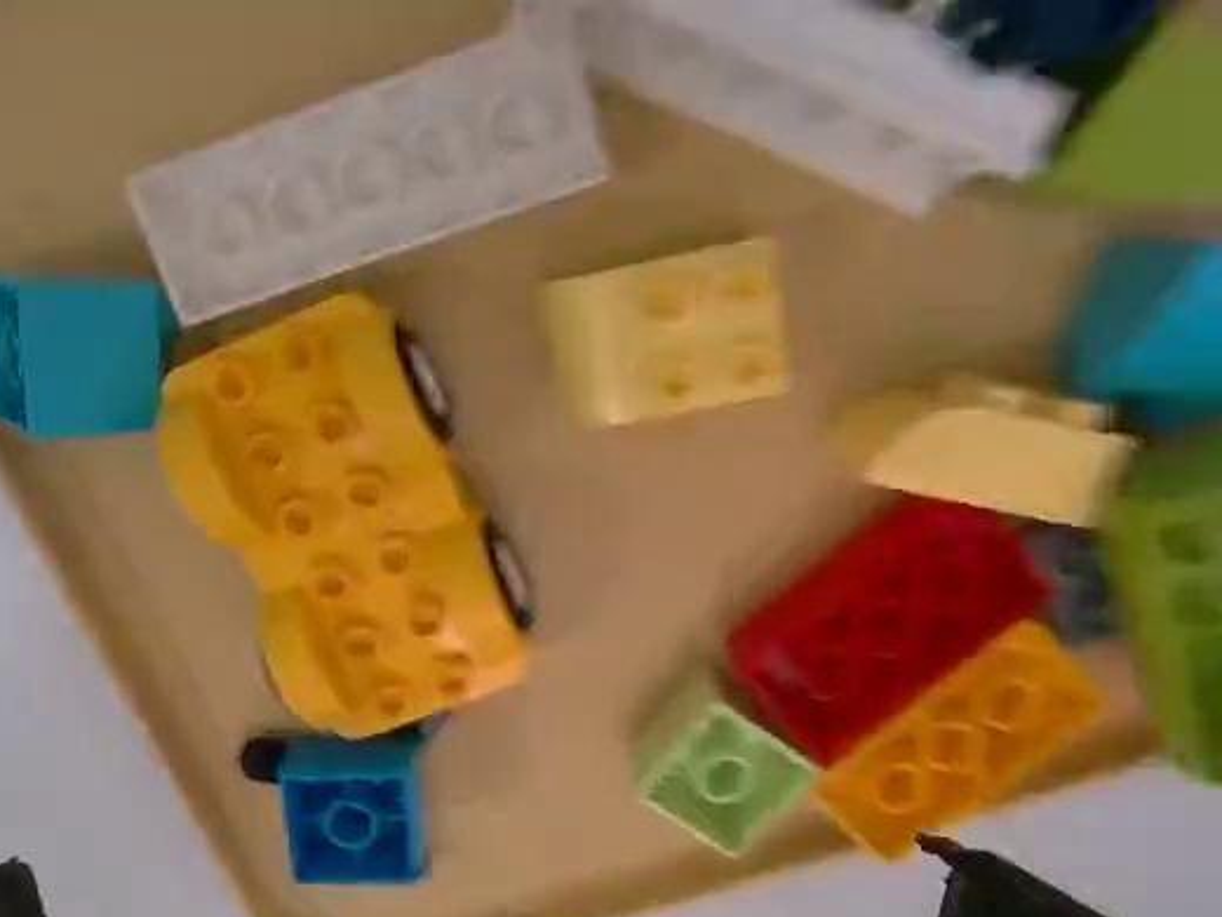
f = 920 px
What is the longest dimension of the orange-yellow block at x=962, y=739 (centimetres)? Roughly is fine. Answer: 6 cm
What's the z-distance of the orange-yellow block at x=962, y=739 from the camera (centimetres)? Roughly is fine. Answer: 21 cm
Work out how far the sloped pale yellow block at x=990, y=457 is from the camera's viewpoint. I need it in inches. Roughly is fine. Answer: 7 in
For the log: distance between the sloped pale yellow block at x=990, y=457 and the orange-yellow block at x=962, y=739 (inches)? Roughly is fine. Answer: 3 in
